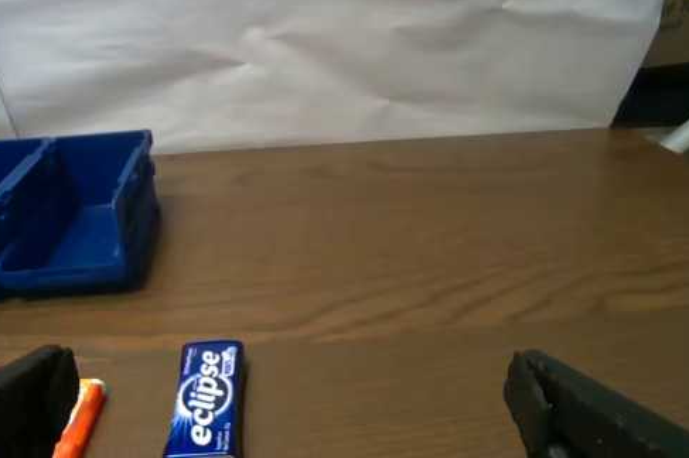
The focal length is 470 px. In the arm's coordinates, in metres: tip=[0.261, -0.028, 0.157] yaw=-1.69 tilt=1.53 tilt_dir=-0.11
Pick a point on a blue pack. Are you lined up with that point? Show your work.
Blue pack: at (204, 400)
Spot straight below the gripper: below the picture
Gap right in the picture ≈ -0.060 m
Gap up in the picture ≈ 0.098 m
Picture right, in the arm's axes = (cos(yaw), sin(yaw)) = (cos(-1.69), sin(-1.69)) = (-0.119, -0.993)
Picture up, in the arm's axes = (-sin(yaw), cos(yaw)) = (0.993, -0.119)
Move = gap right * picture right + gap up * picture up = -0.060 * (-0.119, -0.993) + 0.098 * (0.993, -0.119) = (0.104, 0.048) m
Target = tip + move = (0.261, -0.028) + (0.104, 0.048) = (0.365, 0.020) m
Distance to move = sqrt(0.104^2 + 0.048^2) = 0.115 m
Lined up (within 0.02 m)? 0.115 >= 0.02, so no
